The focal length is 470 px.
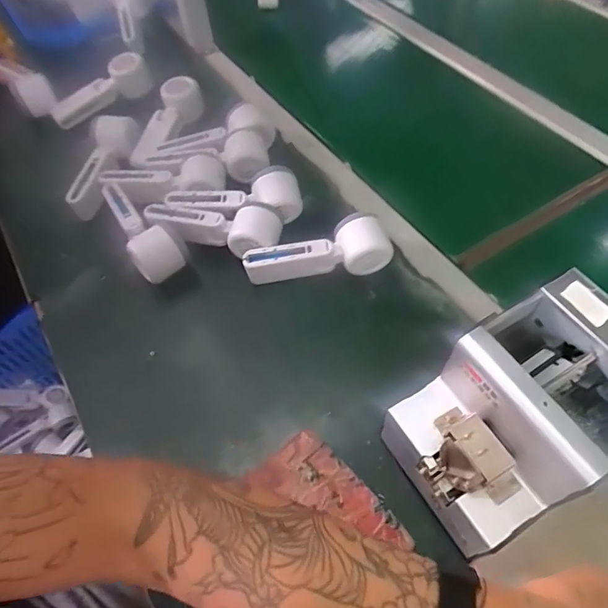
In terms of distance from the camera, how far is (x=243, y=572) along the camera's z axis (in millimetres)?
275

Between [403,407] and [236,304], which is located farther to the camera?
[236,304]

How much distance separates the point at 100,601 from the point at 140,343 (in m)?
0.279

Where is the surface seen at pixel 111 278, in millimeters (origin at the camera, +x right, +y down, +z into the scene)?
(-241, -32, 583)

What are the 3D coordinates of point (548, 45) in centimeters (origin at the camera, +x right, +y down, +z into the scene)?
(71.1, -75.2, 135.6)

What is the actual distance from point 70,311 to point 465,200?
0.860 m

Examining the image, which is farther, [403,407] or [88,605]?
[88,605]

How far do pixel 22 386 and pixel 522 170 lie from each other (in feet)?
3.939

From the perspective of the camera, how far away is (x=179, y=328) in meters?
0.570

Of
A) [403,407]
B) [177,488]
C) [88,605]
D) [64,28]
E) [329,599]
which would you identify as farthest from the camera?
[64,28]

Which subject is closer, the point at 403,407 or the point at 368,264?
the point at 403,407

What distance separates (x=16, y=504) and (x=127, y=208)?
0.413 metres

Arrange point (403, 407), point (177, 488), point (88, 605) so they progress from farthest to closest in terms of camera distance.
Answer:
point (88, 605), point (403, 407), point (177, 488)

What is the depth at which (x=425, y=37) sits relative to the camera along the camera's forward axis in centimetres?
100.6

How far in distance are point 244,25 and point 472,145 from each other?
21.09 inches

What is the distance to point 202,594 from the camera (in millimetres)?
279

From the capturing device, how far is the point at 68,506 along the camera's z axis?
26.7cm

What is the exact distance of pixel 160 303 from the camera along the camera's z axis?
57.4 cm

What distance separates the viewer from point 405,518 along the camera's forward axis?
1.376 ft

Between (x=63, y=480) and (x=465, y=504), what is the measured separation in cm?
27.6

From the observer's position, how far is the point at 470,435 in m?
0.350

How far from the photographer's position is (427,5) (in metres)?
1.233

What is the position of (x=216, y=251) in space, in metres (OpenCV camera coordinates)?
(-0.110, -0.066, 0.585)
